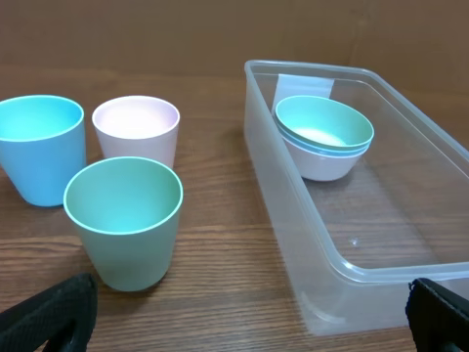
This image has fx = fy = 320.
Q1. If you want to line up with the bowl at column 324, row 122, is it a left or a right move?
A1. right

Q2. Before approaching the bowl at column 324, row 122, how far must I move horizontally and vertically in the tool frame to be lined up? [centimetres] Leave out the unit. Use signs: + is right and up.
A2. (9.5, -5.3)

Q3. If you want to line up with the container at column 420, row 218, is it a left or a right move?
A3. right

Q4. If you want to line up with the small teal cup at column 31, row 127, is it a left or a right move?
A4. left

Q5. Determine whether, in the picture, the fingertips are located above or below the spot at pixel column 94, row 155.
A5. below

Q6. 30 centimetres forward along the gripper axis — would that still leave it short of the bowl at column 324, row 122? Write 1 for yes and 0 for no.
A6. 1

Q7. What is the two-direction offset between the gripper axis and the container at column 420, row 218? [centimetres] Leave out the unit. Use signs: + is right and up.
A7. (18.1, -12.0)

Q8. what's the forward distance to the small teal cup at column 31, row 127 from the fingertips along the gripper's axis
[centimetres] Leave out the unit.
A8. 21.5

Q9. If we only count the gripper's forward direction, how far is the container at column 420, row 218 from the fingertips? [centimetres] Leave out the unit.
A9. 21.9

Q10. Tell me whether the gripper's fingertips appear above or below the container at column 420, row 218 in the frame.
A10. below

